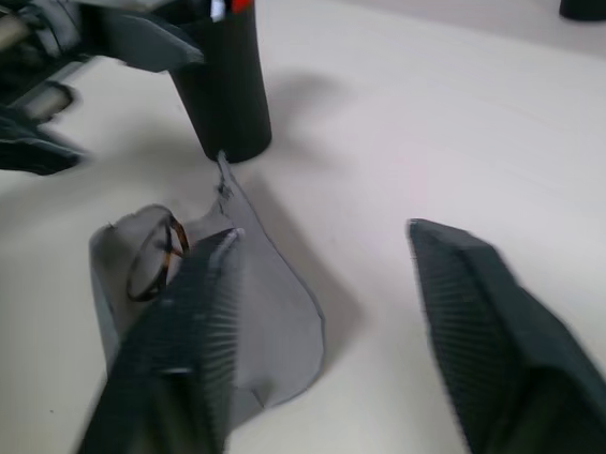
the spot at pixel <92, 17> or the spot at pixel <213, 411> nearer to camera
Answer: The spot at pixel <213, 411>.
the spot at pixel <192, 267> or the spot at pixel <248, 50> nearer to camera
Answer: The spot at pixel <192, 267>.
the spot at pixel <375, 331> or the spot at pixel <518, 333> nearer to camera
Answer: The spot at pixel <518, 333>.
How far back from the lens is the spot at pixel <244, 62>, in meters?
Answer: 0.289 metres.
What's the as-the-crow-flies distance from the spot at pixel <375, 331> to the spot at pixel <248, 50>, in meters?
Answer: 0.203 metres.
